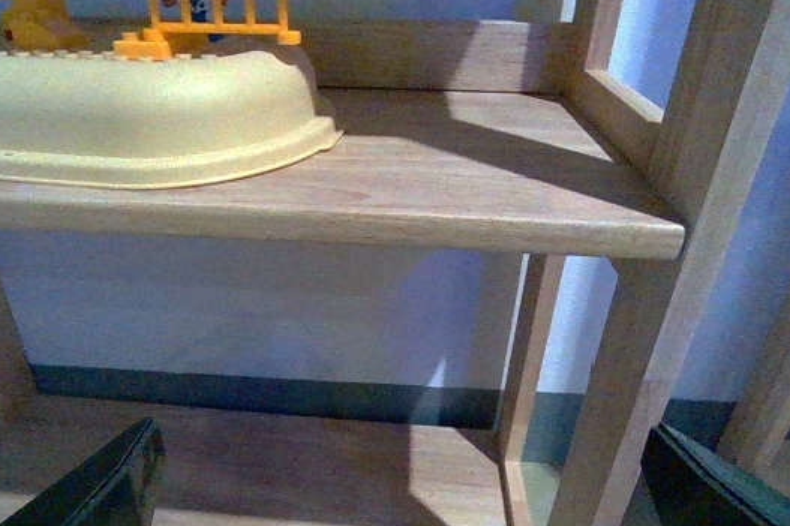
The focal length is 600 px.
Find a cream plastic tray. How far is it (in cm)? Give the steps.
Position in the image: (93, 104)
Edges: (102, 53), (104, 186)
Apparent size = sqrt((104 - 102)^2 + (186 - 53)^2) = 133 px
True size: about 6.8 cm
Depth = focal length * true size / apparent size = 600 * 6.8 / 133 = 30.7 cm
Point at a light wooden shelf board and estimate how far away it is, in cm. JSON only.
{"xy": [468, 194], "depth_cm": 29.3}
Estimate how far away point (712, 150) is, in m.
0.25
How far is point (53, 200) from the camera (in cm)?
28.0
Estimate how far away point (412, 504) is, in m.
0.63
